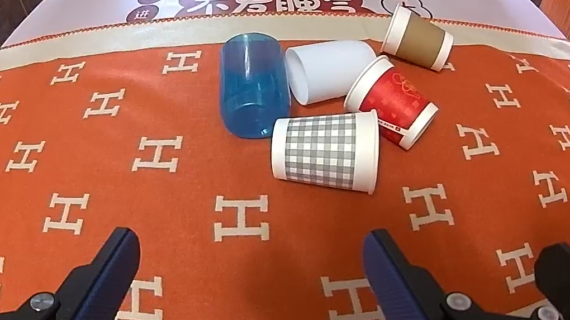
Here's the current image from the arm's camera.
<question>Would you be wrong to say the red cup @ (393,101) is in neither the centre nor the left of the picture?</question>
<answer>no</answer>
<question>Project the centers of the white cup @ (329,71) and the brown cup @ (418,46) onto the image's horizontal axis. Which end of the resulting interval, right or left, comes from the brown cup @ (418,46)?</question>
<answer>right</answer>
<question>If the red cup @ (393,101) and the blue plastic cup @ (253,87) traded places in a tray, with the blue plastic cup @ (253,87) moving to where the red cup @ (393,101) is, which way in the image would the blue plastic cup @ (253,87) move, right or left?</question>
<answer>right</answer>
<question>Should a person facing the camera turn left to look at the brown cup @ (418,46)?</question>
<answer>yes</answer>
